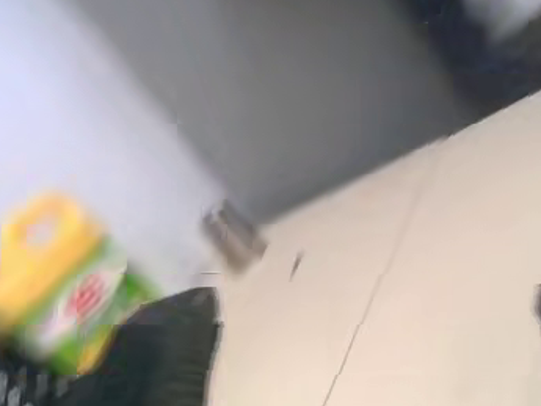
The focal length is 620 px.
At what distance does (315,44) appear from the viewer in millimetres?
878

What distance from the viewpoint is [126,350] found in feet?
0.257

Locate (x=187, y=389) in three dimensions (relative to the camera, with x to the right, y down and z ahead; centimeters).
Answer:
(-1.1, 2.5, 8.3)

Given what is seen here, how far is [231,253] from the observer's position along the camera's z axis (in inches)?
36.83

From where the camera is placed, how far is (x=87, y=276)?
0.832 meters

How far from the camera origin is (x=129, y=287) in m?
0.864

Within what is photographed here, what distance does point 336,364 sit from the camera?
429 millimetres

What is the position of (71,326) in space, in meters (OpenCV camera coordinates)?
(-0.254, 0.160, 0.808)

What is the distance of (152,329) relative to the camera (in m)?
0.083

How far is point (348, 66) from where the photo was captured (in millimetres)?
882

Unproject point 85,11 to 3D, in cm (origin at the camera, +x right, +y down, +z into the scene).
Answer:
(-26.1, -27.1, 92.8)

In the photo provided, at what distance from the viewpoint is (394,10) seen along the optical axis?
0.830 m
